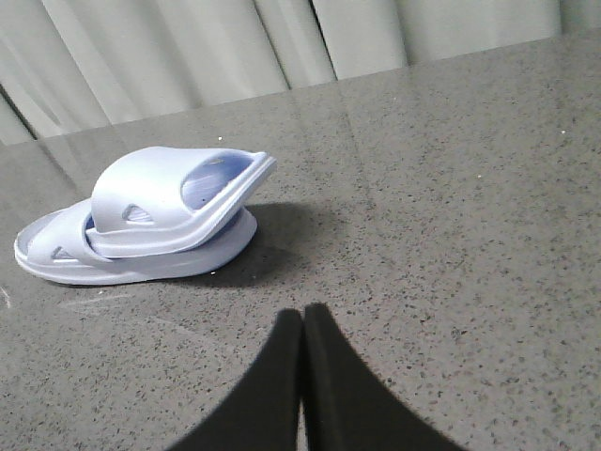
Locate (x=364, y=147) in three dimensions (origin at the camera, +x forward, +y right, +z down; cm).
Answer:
(44.4, 5.9, -6.6)

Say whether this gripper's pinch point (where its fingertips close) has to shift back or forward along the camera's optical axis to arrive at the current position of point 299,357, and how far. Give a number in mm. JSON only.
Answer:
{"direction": "back", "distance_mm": 29}

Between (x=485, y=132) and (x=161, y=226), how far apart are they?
0.896ft

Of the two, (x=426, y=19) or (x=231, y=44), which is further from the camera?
(x=231, y=44)

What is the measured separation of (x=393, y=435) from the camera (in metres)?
0.063

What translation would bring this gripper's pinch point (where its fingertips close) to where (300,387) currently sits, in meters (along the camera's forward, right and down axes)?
(-0.033, -0.001, 0.000)

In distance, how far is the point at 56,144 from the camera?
0.853m

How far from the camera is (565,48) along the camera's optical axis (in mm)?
466

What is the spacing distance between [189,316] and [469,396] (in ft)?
0.641

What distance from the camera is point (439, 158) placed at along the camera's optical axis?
0.383m

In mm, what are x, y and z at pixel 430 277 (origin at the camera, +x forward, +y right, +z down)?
(280, 77, 38)

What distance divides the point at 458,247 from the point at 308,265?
10.2cm

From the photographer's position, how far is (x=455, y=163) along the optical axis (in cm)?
36.9

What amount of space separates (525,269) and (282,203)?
212 millimetres

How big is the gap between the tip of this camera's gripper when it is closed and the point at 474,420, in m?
0.129

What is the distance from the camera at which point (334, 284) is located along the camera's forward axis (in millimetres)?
304

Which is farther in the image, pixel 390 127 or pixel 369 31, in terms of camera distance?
pixel 369 31

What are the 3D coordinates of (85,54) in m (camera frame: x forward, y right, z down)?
(0.737, -0.346, -0.255)

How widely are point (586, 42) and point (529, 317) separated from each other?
35.8 cm

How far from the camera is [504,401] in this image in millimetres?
207

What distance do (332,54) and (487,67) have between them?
19.9 cm

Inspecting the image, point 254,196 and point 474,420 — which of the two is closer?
point 474,420

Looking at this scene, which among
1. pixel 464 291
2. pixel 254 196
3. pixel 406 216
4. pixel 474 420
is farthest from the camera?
pixel 254 196

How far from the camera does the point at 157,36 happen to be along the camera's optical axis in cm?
68.8

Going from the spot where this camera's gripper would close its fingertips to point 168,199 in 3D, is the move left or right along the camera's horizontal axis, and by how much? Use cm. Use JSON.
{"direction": "left", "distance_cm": 8.9}

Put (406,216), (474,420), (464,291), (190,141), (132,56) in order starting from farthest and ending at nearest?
1. (132,56)
2. (190,141)
3. (406,216)
4. (464,291)
5. (474,420)

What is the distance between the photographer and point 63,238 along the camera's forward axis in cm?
38.5
